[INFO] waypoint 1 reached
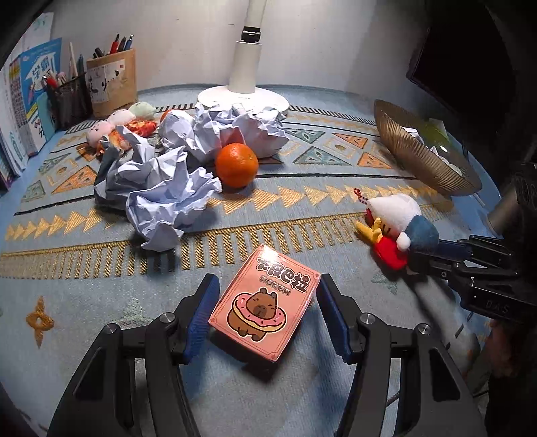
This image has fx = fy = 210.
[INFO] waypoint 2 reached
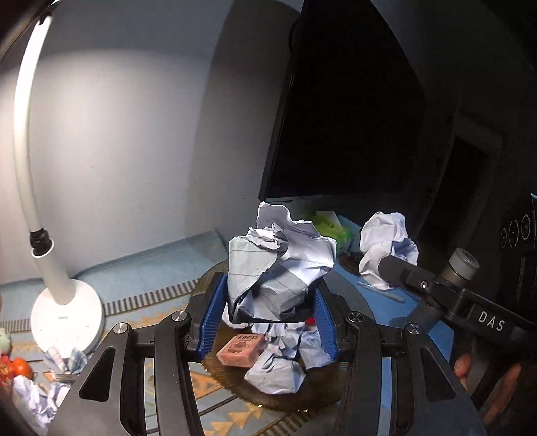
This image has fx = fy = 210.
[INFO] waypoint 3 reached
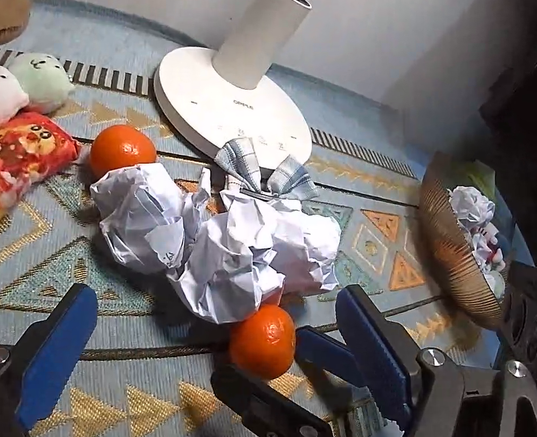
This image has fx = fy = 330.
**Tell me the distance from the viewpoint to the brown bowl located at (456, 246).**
The image puts the brown bowl located at (456, 246) at a depth of 11.8in.

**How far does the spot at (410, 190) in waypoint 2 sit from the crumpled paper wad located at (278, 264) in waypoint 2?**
Measured point to point, the crumpled paper wad located at (278, 264) in waypoint 2 and the spot at (410, 190) in waypoint 2 are 76.0in apart.

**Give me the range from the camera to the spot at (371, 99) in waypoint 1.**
The scene depth at the spot at (371, 99) in waypoint 1 is 17.7in.

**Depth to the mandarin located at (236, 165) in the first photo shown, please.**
Measured from the camera, the mandarin located at (236, 165) in the first photo shown is 6.4in away.

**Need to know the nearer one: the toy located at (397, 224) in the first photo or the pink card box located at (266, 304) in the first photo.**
Depth-wise, of the toy located at (397, 224) in the first photo and the pink card box located at (266, 304) in the first photo, the nearer is the pink card box.

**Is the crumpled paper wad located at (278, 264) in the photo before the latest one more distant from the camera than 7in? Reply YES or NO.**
NO

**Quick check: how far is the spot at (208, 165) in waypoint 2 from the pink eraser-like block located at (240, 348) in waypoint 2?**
The direct distance between the spot at (208, 165) in waypoint 2 and the pink eraser-like block located at (240, 348) in waypoint 2 works out to 11.9in.

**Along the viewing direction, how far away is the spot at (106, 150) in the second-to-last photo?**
The distance from the camera to the spot at (106, 150) in the second-to-last photo comes out to 8.8in.

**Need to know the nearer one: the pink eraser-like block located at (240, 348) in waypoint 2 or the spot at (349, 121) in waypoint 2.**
Weighing the pink eraser-like block located at (240, 348) in waypoint 2 against the spot at (349, 121) in waypoint 2 for camera distance, the nearer is the pink eraser-like block located at (240, 348) in waypoint 2.

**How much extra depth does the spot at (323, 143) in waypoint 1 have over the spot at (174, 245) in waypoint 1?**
How much farther the spot at (323, 143) in waypoint 1 is than the spot at (174, 245) in waypoint 1 from the camera: 5.8in.

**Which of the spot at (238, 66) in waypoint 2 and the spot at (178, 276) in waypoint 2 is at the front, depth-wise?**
Comparing how far the spot at (238, 66) in waypoint 2 and the spot at (178, 276) in waypoint 2 are from the camera, the nearer is the spot at (238, 66) in waypoint 2.

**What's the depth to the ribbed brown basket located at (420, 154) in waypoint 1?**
Looking through the camera, the ribbed brown basket located at (420, 154) in waypoint 1 is about 8.6in away.

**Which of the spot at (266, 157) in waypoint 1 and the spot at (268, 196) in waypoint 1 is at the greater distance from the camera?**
From the camera's viewpoint, the farther of the spot at (266, 157) in waypoint 1 and the spot at (268, 196) in waypoint 1 is the spot at (266, 157) in waypoint 1.

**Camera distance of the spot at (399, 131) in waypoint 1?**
The range from the camera to the spot at (399, 131) in waypoint 1 is 9.0in.

